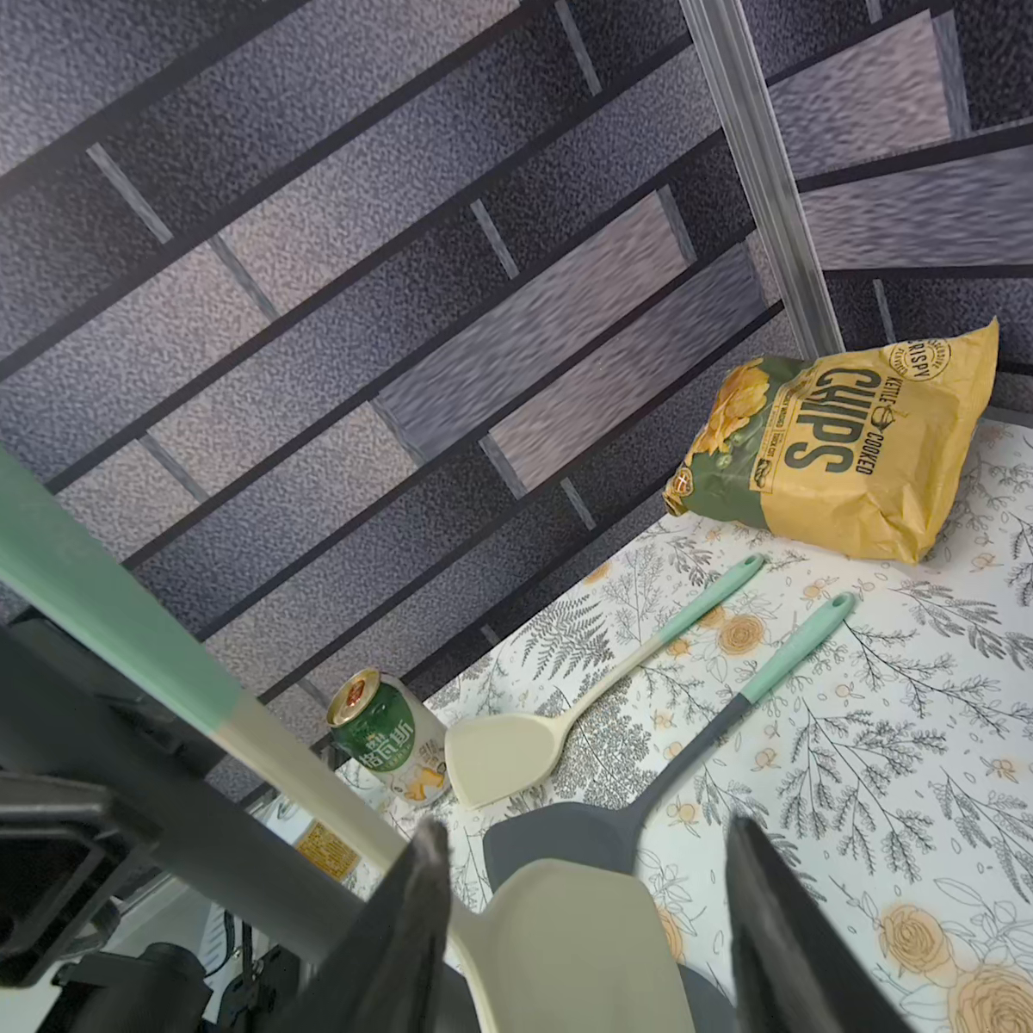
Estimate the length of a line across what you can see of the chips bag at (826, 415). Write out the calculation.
Actual span: about 20.6 cm
Endpoints: (720, 389), (966, 450)
Apparent span = sqrt((966 - 720)^2 + (450 - 389)^2) = 253 px
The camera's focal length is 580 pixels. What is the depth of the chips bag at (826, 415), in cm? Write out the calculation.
Distance from the camera = focal length * actual span / apparent span = 580 * 20.6 / 253 = 47.2 cm
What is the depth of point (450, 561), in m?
0.644
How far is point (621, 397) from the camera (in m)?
0.648
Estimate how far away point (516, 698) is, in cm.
55.7
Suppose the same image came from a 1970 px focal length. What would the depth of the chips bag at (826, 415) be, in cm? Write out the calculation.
Distance from the camera = focal length * actual span / apparent span = 1970 * 20.6 / 253 = 160.4 cm
